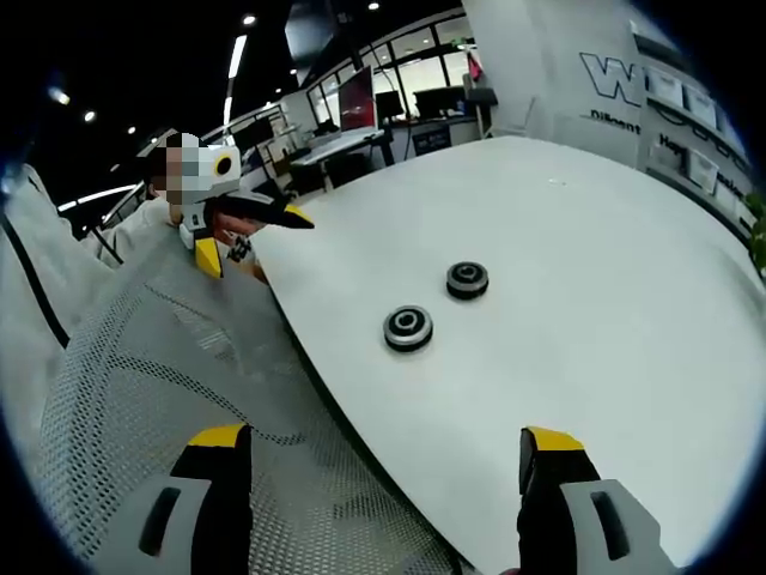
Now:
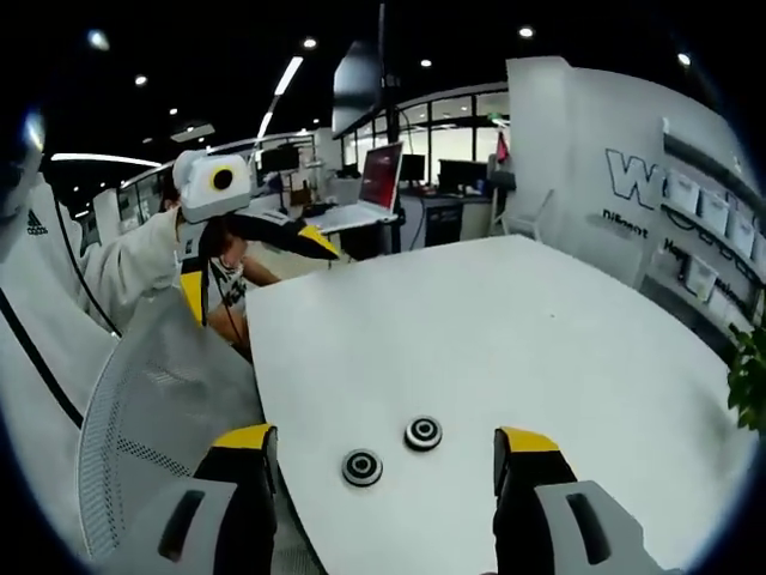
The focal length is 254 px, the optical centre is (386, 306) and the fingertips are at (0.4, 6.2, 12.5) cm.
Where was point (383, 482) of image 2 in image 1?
[433, 340]
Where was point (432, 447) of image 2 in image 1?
[480, 291]
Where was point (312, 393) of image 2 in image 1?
[336, 279]
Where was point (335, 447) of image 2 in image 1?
[371, 317]
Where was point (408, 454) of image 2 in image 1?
[454, 304]
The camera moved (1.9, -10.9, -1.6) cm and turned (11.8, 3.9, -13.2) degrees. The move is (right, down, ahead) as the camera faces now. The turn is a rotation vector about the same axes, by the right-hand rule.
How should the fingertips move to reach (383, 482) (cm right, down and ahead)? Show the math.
In image 1: (433, 340)
Lens distortion: too large to triangulate
Depth ≈ 22.7 cm
Right of the camera ≈ -0.4 cm
Down from the camera ≈ 18.9 cm
Offset = (right, down, depth) - fingertips = (-0.4, 18.9, 22.7) - (0.4, 6.2, 12.5) = (-0.8, 12.7, 10.2) cm
Between the fingers? no
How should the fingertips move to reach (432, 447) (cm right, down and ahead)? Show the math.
In image 1: (480, 291)
Lens distortion: too large to triangulate
Depth ≈ 25.6 cm
Right of the camera ≈ 5.3 cm
Down from the camera ≈ 16.1 cm
Offset = (right, down, depth) - fingertips = (5.3, 16.1, 25.6) - (0.4, 6.2, 12.5) = (4.9, 9.9, 13.1) cm
Between the fingers? no
